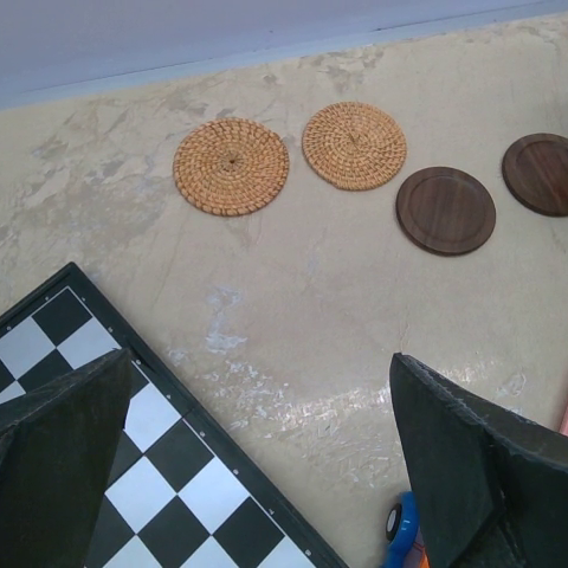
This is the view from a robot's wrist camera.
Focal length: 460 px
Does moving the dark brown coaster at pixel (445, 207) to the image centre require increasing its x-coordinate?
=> no
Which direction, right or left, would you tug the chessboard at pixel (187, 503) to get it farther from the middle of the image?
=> left
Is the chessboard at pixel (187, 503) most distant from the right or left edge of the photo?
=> right
